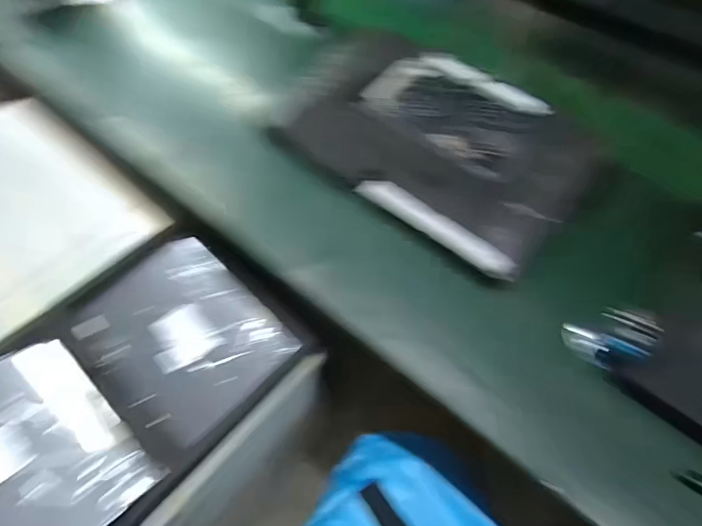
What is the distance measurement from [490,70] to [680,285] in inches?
13.60

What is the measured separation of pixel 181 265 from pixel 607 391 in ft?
1.76

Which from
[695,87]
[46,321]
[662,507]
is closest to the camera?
[662,507]

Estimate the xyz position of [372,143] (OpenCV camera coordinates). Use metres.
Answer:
(0.026, -0.147, 0.493)

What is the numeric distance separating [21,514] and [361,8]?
0.73 metres

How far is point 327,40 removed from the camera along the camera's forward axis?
606mm

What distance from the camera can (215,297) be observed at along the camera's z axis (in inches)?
21.65

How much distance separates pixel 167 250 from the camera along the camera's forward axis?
0.58m

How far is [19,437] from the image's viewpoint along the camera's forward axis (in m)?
0.43

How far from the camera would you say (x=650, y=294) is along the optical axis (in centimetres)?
45.4

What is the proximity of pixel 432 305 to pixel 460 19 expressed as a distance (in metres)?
0.39

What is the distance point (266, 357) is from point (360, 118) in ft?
1.06

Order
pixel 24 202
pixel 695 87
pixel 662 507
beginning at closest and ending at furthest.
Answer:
1. pixel 662 507
2. pixel 695 87
3. pixel 24 202

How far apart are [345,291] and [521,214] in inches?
8.44

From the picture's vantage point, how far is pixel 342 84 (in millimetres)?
545

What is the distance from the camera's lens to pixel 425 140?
1.595 feet

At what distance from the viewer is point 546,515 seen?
0.50 metres

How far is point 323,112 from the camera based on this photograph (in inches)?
20.50

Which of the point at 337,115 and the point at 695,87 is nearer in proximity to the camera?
the point at 337,115

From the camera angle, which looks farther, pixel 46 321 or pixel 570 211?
pixel 46 321

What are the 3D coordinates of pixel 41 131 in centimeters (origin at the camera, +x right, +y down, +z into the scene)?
(-63.8, -27.0, 82.9)

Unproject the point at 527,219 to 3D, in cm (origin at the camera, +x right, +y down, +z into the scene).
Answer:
(18.9, -4.7, 43.1)

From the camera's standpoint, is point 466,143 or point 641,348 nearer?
point 641,348
